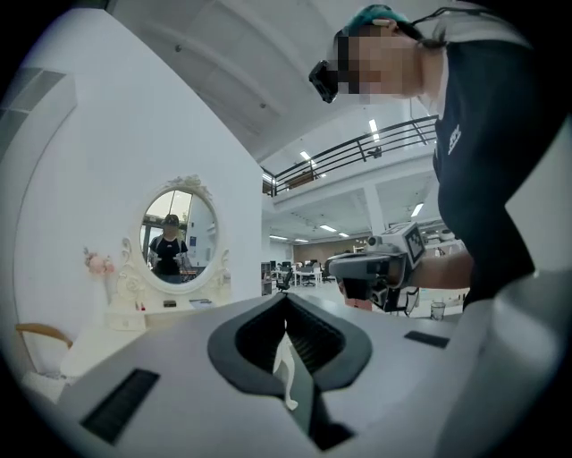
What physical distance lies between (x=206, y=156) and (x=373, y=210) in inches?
95.72

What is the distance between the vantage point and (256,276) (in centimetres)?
104.6

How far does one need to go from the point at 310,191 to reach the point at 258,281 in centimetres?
267.6

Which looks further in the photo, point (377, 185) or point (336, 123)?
point (336, 123)

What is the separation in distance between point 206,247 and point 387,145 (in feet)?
13.89

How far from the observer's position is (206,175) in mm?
825

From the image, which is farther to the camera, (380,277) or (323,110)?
(323,110)

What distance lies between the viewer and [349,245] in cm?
489.5

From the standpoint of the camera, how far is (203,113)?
82.9 centimetres

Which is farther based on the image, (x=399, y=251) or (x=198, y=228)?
(x=198, y=228)

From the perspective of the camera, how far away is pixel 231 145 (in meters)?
1.05

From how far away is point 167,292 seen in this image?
535 millimetres

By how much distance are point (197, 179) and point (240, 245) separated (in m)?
0.55

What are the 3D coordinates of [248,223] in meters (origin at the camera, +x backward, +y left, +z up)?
(-1.085, 0.306, 0.047)

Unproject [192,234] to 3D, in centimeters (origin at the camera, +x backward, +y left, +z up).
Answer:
(-77.1, 59.6, -3.8)

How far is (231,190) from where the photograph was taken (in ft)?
3.24

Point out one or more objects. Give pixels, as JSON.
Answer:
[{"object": "table", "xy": [135, 313]}]

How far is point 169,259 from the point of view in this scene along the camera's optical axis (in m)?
0.64
